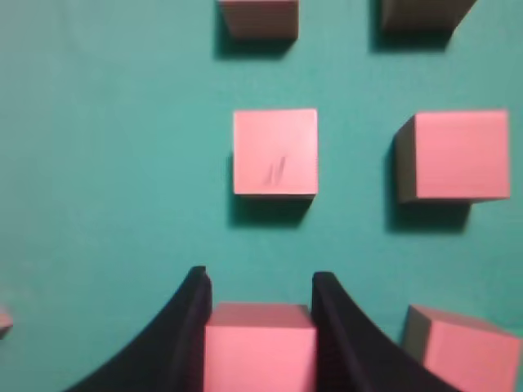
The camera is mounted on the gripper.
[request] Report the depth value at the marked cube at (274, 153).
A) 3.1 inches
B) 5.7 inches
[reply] B
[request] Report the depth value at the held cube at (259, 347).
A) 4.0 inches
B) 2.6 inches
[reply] A
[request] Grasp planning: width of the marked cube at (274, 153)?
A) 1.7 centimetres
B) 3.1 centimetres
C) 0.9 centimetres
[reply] B
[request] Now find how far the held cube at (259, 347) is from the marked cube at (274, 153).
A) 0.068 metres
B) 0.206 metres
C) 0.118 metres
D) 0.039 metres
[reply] A
